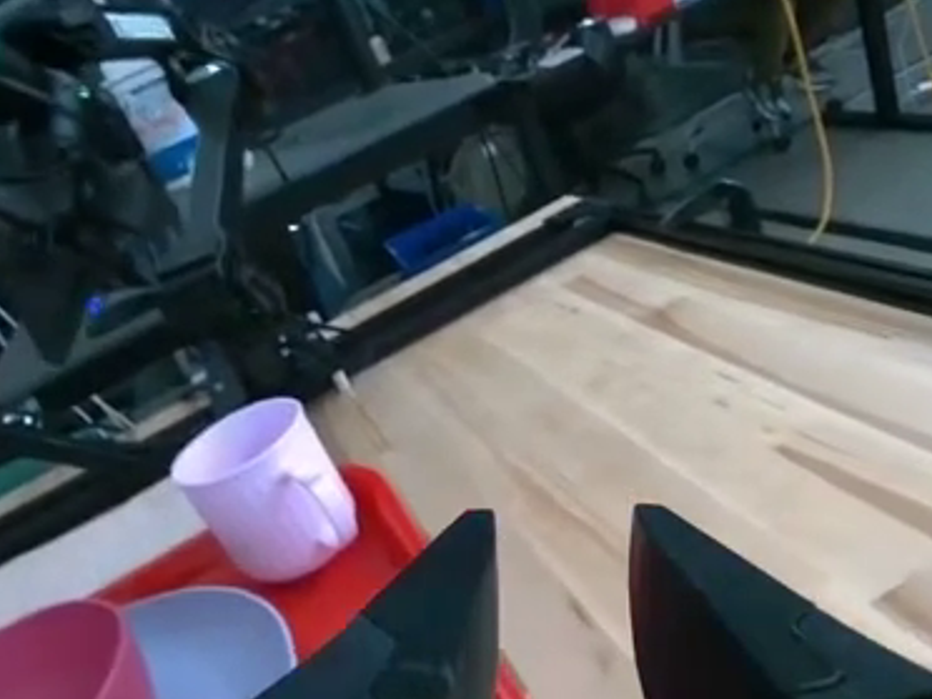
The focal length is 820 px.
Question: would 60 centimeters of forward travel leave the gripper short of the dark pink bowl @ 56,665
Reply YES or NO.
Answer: NO

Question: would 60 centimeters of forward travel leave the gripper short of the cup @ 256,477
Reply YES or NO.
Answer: NO

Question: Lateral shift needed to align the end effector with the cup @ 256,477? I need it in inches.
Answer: 5.4 inches left, roughly.

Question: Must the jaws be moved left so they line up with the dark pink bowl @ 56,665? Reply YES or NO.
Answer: YES

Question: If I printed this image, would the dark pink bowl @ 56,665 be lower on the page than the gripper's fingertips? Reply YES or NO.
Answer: YES.

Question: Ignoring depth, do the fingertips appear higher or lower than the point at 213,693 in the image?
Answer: The fingertips are higher in the image.

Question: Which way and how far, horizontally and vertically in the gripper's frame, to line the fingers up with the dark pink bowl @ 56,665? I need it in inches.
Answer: Move the gripper 8.9 inches left and 8.3 inches down.

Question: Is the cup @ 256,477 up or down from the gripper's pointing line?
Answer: In the gripper's own frame, pointing straight at the cup @ 256,477 requires the gripper to move down.

